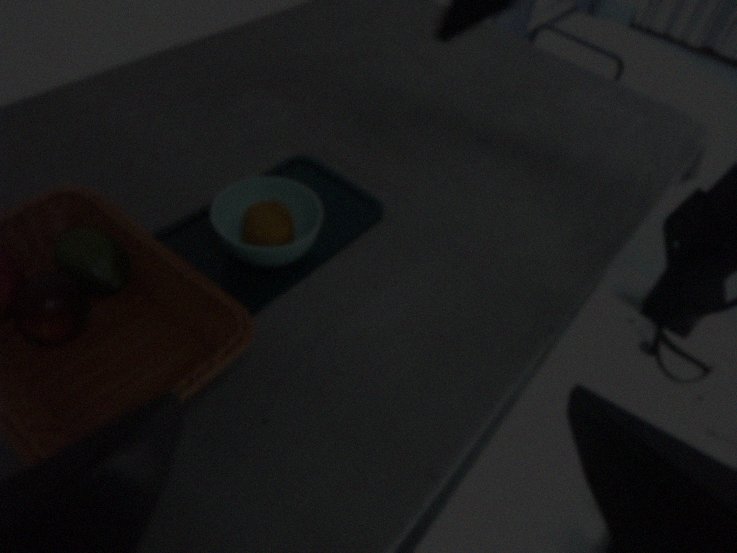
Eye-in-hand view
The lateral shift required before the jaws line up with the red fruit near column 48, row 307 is 0.288 m left.
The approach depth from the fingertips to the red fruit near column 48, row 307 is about 0.316 m.
